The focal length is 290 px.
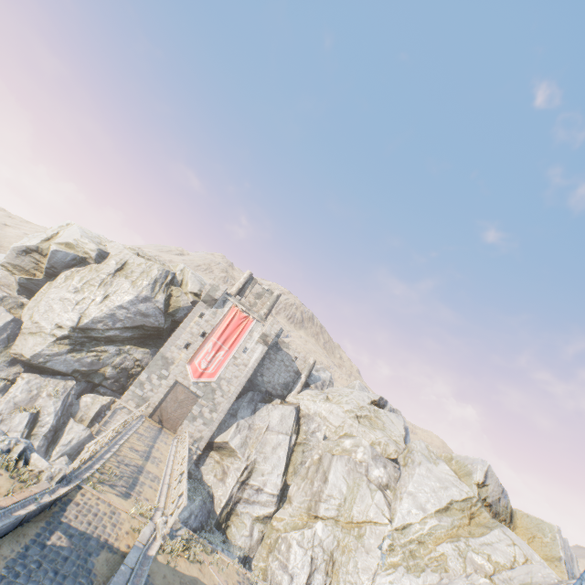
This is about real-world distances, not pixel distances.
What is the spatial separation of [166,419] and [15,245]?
2454 cm

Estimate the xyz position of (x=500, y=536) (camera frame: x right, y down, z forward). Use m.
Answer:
(14.64, 17.15, 20.59)

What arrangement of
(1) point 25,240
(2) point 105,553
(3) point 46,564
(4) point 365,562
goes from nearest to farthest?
1. (3) point 46,564
2. (2) point 105,553
3. (4) point 365,562
4. (1) point 25,240

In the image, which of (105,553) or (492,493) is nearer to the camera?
(105,553)

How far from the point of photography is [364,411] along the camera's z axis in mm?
33688

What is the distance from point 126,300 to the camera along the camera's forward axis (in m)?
29.1

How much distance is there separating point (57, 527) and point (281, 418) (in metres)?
24.3

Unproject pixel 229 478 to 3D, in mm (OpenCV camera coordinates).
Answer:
(-5736, 17041, 26797)

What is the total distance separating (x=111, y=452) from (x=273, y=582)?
15646 millimetres

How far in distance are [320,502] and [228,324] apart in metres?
18.3

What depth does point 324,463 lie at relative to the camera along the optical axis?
27.5 meters

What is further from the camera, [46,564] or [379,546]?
[379,546]

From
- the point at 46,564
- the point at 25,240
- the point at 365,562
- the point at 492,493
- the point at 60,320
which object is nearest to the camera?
the point at 46,564

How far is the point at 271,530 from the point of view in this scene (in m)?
24.4

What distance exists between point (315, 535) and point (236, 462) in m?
9.45

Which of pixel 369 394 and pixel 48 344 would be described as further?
pixel 369 394

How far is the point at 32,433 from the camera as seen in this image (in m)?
22.8

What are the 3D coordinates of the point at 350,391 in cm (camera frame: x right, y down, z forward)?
(739, 1262, 3722)

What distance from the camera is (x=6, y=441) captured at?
9977 millimetres

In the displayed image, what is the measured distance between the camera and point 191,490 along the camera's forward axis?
84.7 feet

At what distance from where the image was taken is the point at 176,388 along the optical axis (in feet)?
95.1

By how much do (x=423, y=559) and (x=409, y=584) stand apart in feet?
6.45

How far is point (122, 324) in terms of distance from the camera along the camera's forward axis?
94.6ft
